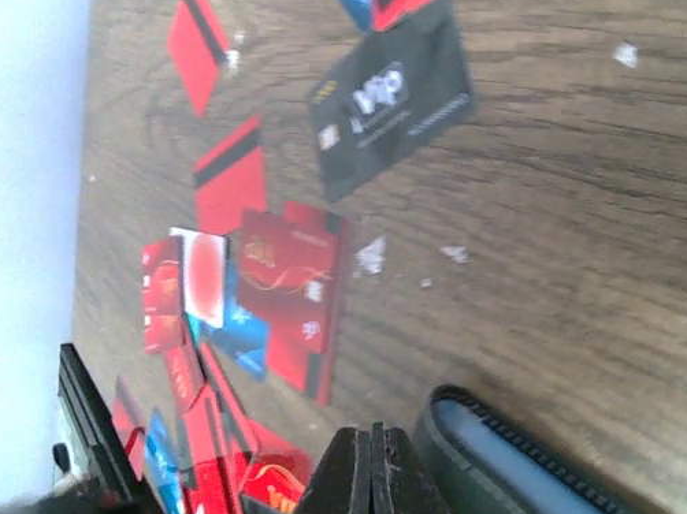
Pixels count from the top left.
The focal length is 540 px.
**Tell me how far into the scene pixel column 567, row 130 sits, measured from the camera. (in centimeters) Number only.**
14.5

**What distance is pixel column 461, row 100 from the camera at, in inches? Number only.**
6.9

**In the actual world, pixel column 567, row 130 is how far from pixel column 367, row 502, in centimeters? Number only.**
11.7

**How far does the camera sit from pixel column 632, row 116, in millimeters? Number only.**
131

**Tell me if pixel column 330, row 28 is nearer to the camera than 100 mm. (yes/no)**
no

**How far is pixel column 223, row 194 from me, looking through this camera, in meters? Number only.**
0.314

